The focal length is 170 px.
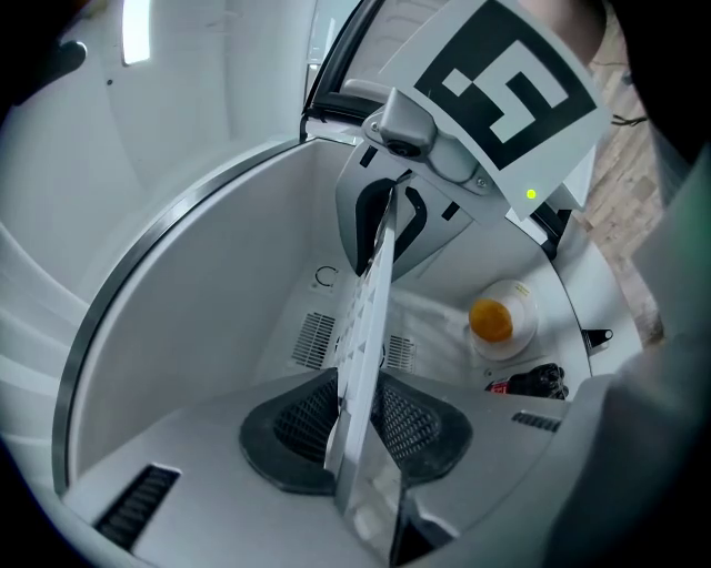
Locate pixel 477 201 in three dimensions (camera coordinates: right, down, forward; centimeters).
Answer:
(7.4, -5.1, 8.3)

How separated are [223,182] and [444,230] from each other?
6.06 inches

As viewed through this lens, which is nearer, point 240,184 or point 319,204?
point 240,184

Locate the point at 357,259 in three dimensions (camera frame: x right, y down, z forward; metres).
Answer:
(0.002, -0.023, 0.153)

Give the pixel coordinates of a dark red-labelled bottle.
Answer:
[534,379]

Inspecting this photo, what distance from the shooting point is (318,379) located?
83mm

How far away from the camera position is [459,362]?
262mm

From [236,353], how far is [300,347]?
0.109 m

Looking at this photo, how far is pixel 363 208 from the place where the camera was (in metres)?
0.124

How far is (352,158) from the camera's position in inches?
3.96

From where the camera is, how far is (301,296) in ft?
0.934

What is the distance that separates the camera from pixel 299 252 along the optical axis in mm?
257

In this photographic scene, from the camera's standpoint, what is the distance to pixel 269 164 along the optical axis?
0.111 m

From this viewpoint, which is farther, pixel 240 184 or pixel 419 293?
pixel 419 293

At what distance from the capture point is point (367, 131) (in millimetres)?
83

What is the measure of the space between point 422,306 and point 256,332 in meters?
0.279

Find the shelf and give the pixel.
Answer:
(366, 333)

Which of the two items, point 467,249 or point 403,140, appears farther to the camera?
point 467,249

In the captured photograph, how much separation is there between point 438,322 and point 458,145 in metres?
0.292
